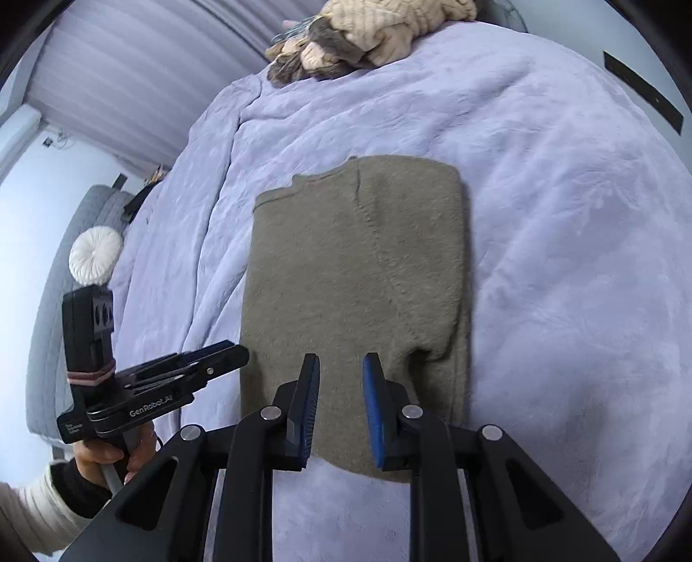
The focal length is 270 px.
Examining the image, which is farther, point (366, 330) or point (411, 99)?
point (411, 99)

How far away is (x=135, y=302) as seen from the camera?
64.2 centimetres

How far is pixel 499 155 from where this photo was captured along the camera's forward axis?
17.8 centimetres

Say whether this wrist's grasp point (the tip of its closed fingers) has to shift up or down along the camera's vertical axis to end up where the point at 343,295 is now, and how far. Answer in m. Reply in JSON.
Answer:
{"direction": "up", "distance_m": 0.035}

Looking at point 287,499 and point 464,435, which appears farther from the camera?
point 287,499

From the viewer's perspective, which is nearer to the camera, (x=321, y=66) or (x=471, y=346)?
(x=471, y=346)

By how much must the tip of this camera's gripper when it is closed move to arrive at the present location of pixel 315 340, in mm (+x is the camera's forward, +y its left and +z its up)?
(69, 18, 2)

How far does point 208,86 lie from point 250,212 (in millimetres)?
1638

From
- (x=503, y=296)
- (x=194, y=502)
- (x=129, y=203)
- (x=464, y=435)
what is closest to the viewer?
(x=194, y=502)

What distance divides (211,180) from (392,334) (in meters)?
0.626

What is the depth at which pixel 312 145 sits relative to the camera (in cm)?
33.4

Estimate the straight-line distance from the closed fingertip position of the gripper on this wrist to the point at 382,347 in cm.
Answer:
5.2

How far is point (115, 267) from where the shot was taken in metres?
1.050

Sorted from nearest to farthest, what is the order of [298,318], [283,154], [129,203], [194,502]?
[194,502] < [298,318] < [283,154] < [129,203]

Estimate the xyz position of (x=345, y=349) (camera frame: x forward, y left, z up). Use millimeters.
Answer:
(184, -5, -38)

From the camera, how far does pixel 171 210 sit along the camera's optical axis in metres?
0.707

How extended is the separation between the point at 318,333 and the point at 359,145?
0.226 m

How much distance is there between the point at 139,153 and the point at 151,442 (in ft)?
7.998

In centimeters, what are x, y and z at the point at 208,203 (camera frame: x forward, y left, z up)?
(53.6, 29.8, 20.8)

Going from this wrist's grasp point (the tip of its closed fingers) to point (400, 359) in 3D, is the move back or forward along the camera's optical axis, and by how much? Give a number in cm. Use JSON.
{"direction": "forward", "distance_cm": 3.5}

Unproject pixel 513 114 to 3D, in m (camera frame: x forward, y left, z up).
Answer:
(0.174, -0.172, 0.177)

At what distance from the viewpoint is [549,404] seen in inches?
4.45

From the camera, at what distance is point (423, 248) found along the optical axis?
0.623 ft

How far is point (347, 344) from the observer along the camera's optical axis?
0.605 ft

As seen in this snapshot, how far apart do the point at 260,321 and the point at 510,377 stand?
0.680 ft

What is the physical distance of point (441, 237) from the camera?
190 millimetres

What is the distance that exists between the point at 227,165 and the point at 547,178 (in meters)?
0.654
